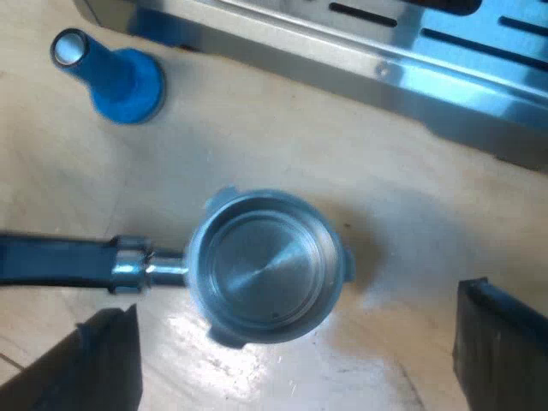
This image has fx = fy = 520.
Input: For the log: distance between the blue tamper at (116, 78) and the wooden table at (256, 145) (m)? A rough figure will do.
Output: It's about 0.09 meters.
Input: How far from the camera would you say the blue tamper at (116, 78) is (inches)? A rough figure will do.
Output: 12 inches, roughly.
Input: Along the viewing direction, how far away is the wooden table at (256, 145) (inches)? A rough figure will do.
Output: Estimated at 13 inches.
